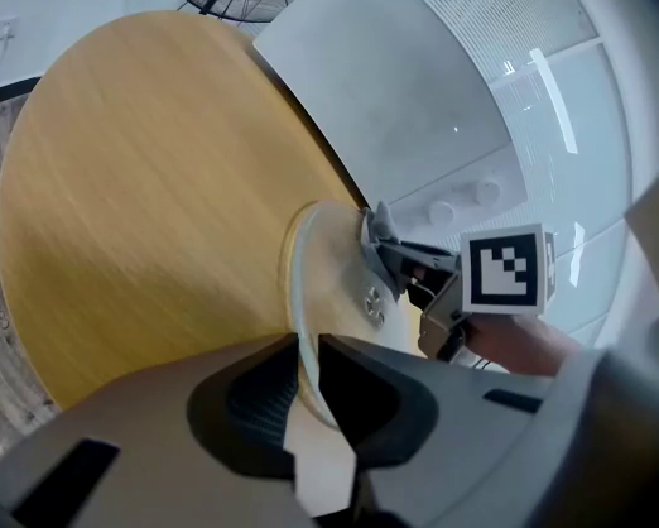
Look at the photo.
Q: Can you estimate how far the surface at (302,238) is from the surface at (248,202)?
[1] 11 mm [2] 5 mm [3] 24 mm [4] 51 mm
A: 4
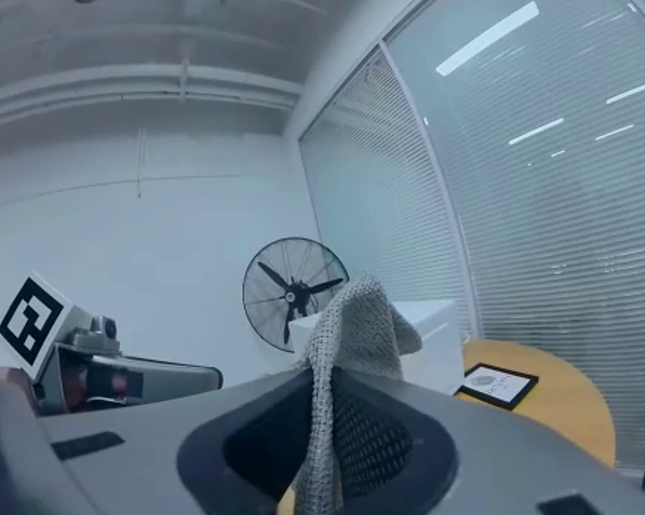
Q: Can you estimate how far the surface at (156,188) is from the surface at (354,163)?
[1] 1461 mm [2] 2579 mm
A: 1
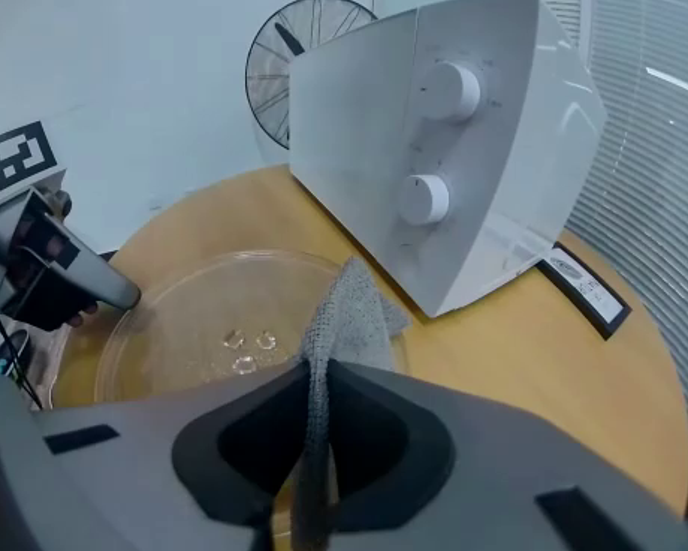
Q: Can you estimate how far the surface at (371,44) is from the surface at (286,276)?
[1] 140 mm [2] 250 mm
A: 2
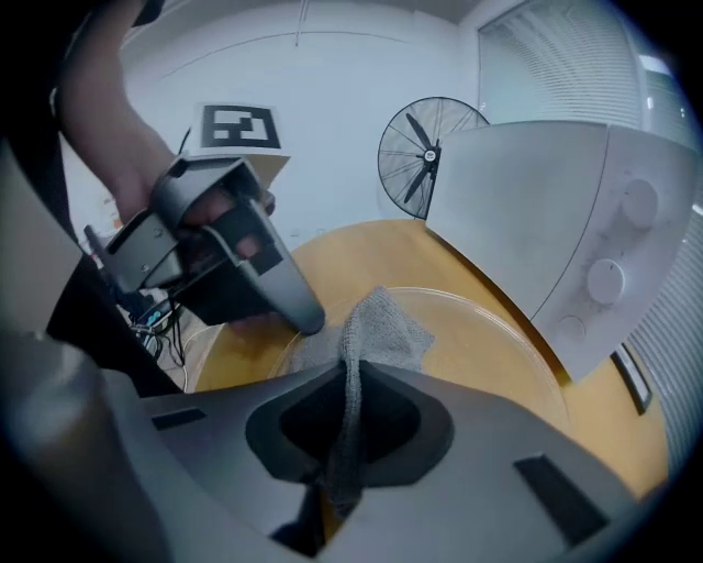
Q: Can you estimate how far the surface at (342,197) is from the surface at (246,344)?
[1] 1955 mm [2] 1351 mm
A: 2
